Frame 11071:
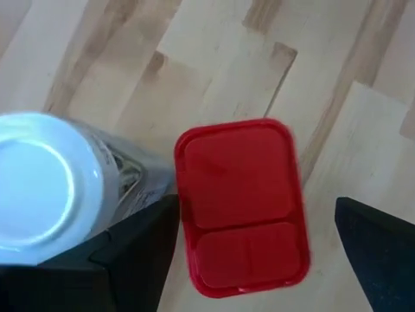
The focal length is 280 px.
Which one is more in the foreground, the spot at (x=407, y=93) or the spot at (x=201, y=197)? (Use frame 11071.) the spot at (x=201, y=197)
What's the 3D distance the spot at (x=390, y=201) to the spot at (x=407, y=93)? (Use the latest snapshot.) 0.077 m
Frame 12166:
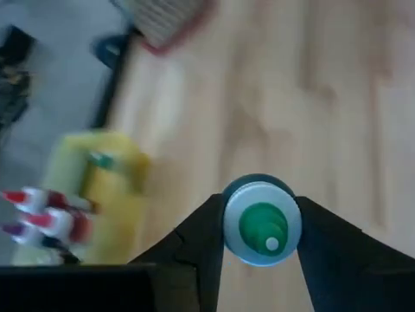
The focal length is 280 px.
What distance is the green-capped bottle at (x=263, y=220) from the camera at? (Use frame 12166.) 0.085 m
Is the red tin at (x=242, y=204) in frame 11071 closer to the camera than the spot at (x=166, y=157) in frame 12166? yep
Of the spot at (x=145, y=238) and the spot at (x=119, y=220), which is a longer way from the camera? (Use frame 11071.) the spot at (x=119, y=220)
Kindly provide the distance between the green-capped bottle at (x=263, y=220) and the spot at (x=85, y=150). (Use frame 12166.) 0.412 m
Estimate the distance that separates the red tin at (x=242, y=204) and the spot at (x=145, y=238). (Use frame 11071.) 0.041 m
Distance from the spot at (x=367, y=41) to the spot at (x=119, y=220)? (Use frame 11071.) 0.197 m
